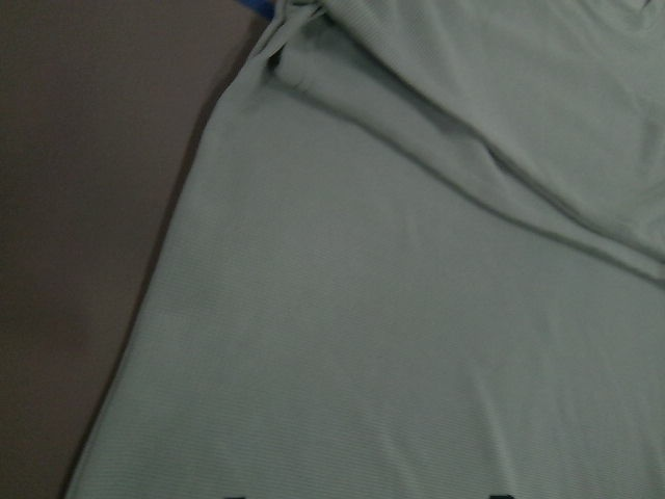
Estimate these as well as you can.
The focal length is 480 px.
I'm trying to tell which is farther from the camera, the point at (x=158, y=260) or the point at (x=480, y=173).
the point at (x=480, y=173)
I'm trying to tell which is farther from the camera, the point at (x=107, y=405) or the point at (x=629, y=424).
the point at (x=629, y=424)
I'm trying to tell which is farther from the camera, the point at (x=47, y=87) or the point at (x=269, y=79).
the point at (x=269, y=79)
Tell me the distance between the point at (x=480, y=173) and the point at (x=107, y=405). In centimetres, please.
26.0 centimetres
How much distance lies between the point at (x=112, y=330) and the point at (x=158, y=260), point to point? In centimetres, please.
3.7 centimetres
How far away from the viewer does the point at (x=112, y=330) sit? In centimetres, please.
21.8 centimetres
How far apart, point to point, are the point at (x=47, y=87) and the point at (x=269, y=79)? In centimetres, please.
10.7 centimetres
